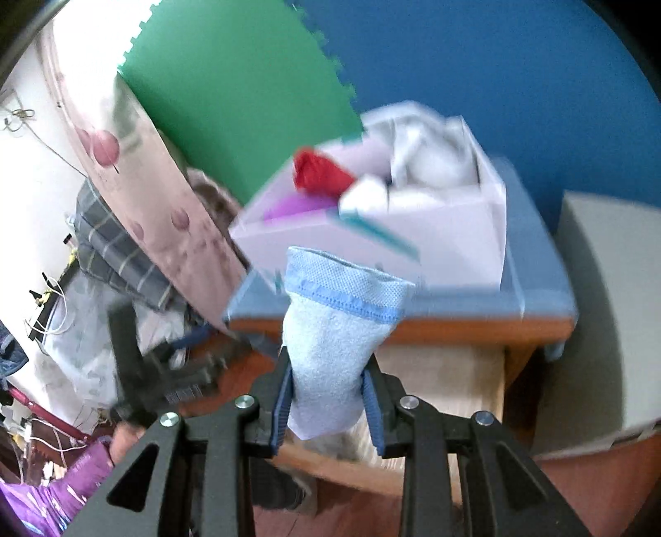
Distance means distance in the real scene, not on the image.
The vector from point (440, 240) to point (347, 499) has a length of 25.9 in.
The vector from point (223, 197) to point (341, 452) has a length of 32.8 in.
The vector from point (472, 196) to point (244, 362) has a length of 39.3 in.
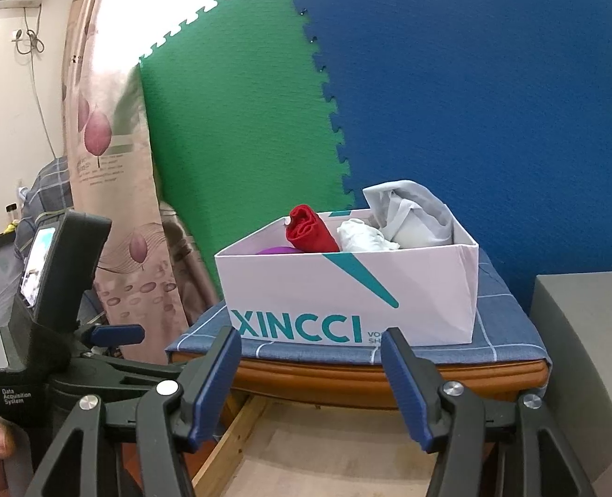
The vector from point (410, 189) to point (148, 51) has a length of 36.0 in.
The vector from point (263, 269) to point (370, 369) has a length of 6.0 in.
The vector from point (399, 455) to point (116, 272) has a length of 31.6 in.
